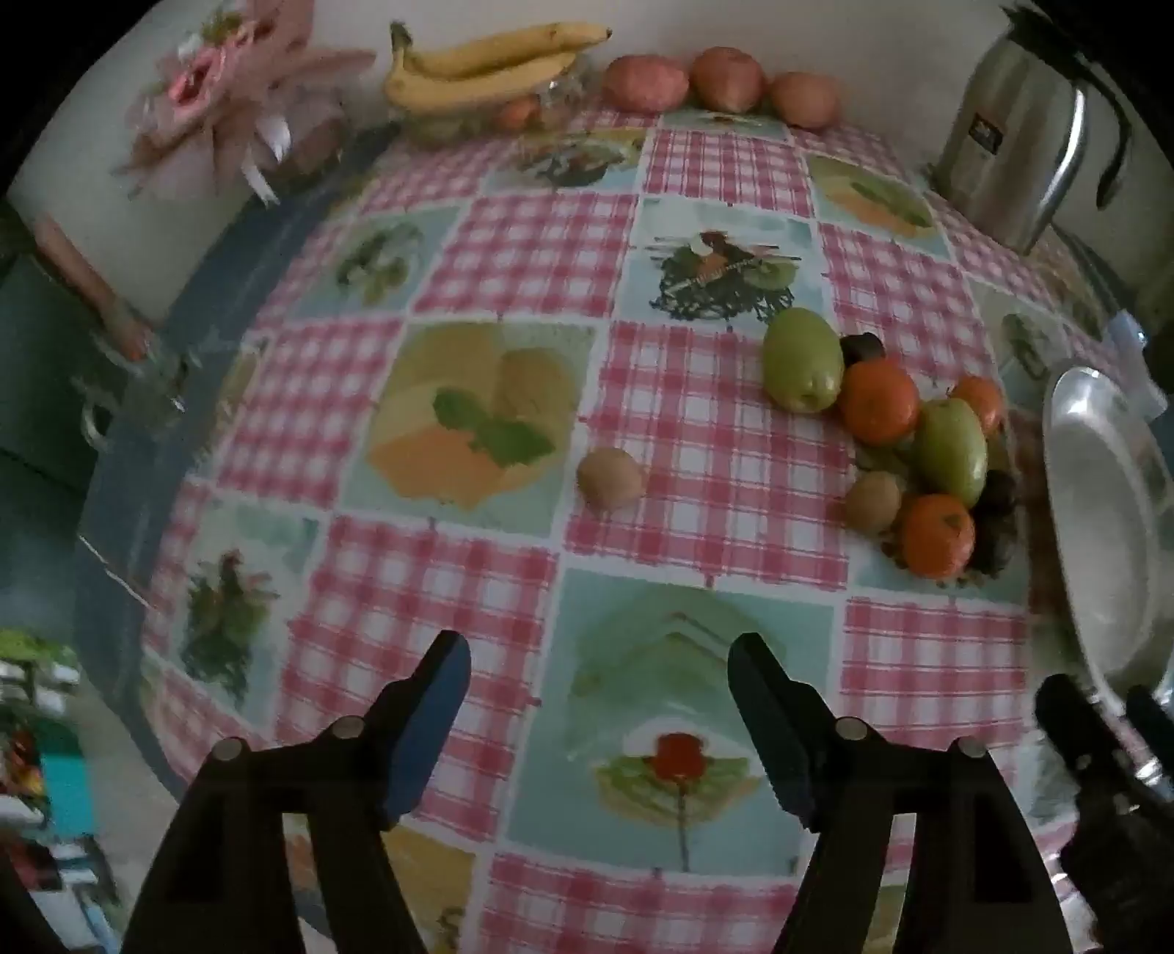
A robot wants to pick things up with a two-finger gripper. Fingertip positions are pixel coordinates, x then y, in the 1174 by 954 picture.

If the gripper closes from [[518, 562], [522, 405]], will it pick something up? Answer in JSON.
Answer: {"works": false, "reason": "misses"}

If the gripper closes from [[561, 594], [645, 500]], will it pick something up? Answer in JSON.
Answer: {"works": false, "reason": "slips"}

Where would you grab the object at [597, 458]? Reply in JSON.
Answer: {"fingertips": [[580, 525], [642, 443]]}

